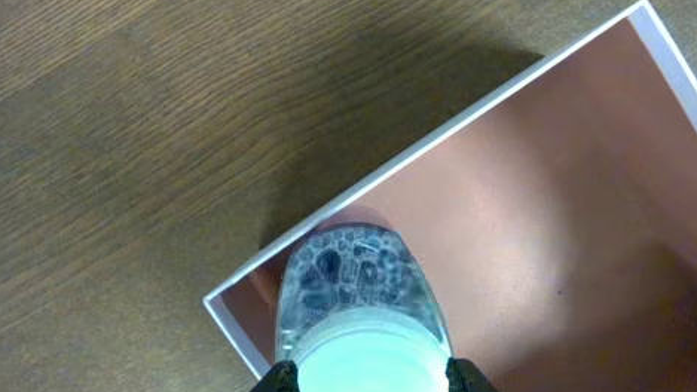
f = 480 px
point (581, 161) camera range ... 0.258 metres
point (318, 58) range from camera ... 0.262 metres
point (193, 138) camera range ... 0.268 metres
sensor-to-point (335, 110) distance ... 0.263 metres
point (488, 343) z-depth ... 0.268 metres
